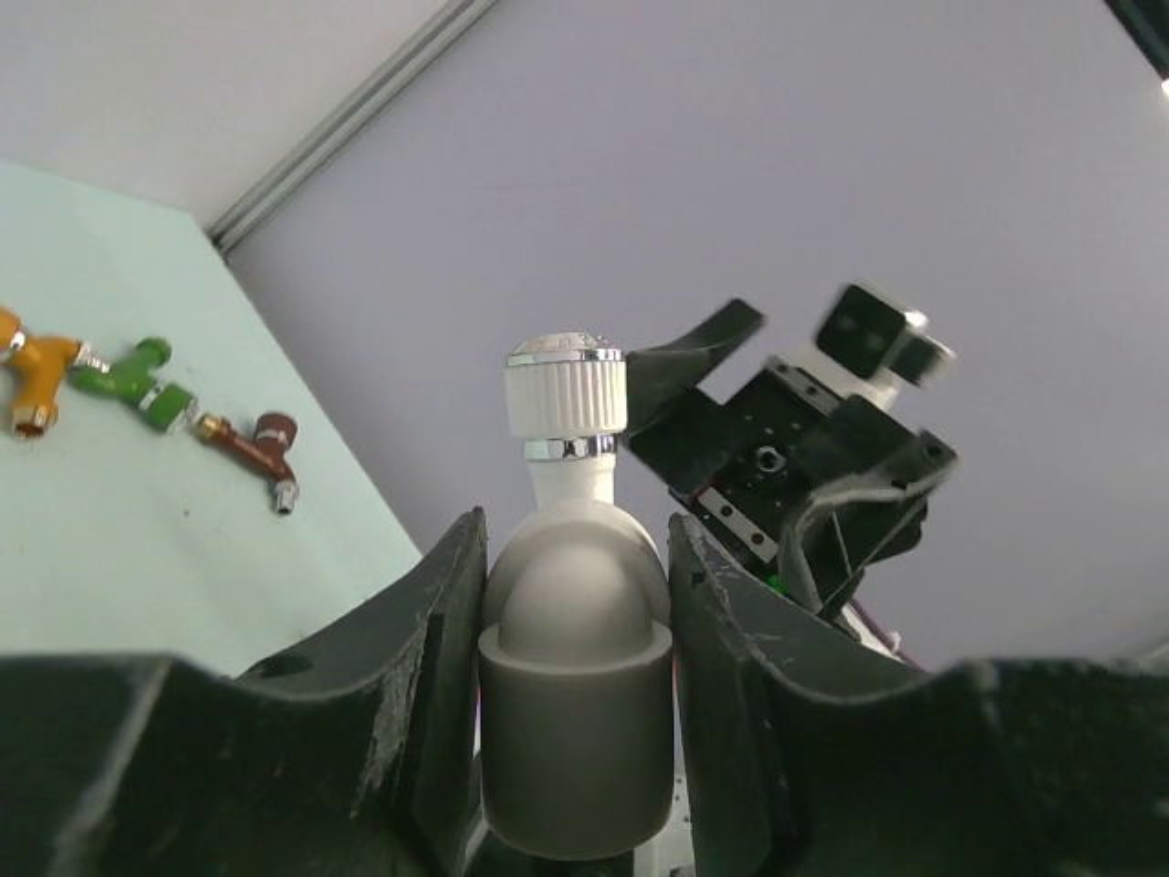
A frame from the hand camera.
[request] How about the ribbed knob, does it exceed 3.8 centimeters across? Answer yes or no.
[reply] no
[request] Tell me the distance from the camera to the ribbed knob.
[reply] about 13.3 centimeters
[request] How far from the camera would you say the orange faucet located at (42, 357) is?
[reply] about 51.4 centimeters
